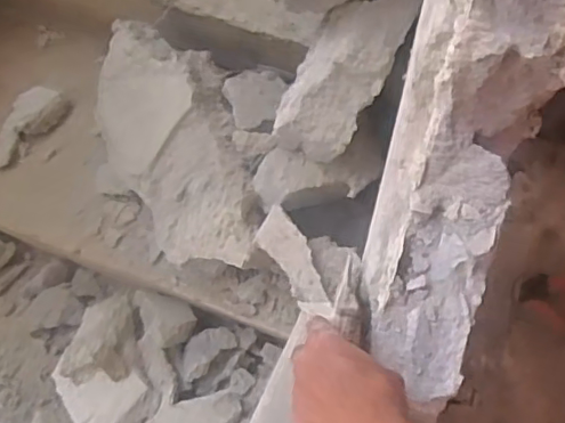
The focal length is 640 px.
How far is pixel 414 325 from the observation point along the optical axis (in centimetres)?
57.5

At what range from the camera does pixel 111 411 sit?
2.993 feet

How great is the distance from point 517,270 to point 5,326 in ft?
2.985

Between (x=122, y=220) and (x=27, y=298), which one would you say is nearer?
(x=122, y=220)

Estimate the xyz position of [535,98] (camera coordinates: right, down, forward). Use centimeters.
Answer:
(20.1, -9.0, 51.0)

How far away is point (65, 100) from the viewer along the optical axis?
0.995m

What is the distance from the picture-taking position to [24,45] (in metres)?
1.046

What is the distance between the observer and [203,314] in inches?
40.57

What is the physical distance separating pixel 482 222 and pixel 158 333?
54.2 centimetres

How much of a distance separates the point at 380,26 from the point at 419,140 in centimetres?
20.7

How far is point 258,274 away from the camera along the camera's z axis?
87.4cm

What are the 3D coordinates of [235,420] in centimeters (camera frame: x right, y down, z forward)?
(-6.6, 29.5, 91.0)

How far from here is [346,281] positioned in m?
0.594

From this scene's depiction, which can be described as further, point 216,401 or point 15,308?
point 15,308

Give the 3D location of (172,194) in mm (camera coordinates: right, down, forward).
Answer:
(-141, -22, 823)

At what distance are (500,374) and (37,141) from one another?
867 millimetres

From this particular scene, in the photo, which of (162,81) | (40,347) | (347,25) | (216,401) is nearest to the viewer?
(347,25)

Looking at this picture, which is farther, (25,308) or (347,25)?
(25,308)

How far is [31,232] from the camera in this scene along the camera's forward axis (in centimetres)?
95.2

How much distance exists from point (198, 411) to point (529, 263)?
2.222ft

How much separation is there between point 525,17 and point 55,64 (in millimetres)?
809

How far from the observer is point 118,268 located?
0.920 metres

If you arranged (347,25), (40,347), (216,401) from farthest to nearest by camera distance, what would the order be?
(40,347), (216,401), (347,25)
